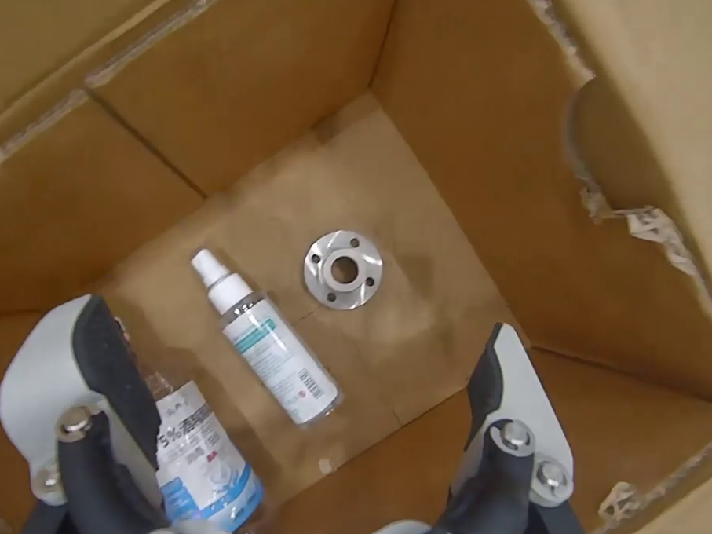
Q: Okay, and how long is the small spray bottle located at (259, 331) in inches? Leave out the unit.
A: 5.5
Q: Can I get the width of the small spray bottle located at (259, 331) in inches? Leave out the unit.
A: 1.5
Q: I'm wondering whether the round metal fitting located at (343, 265) is less wide than 4 inches. (yes/no)
A: yes
Q: Straight-line distance, the round metal fitting located at (343, 265) to the small spray bottle located at (259, 331) in inches? Leave out the unit.
A: 3.0
